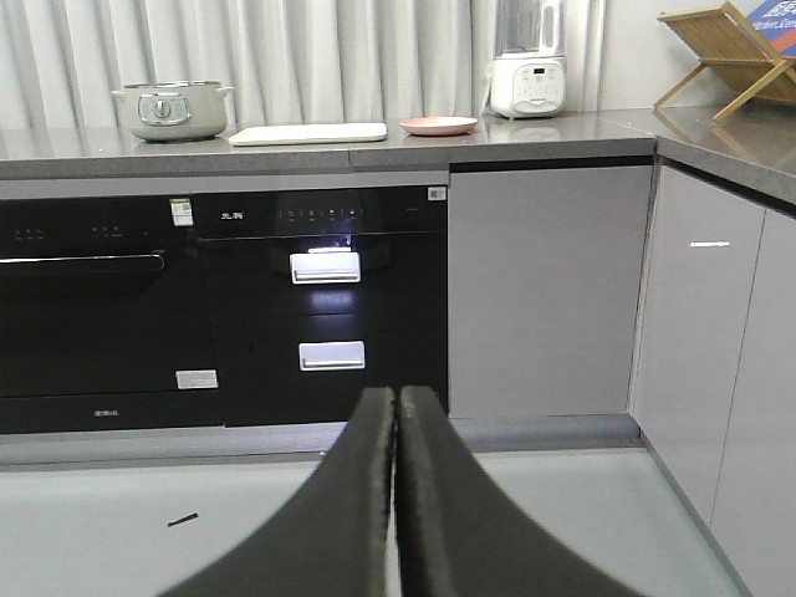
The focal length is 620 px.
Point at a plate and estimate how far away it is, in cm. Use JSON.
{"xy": [429, 124], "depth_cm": 158.1}
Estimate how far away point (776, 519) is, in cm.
97.2
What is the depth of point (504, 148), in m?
1.367
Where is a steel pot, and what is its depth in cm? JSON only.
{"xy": [180, 108], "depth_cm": 150.2}
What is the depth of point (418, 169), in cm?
139.2
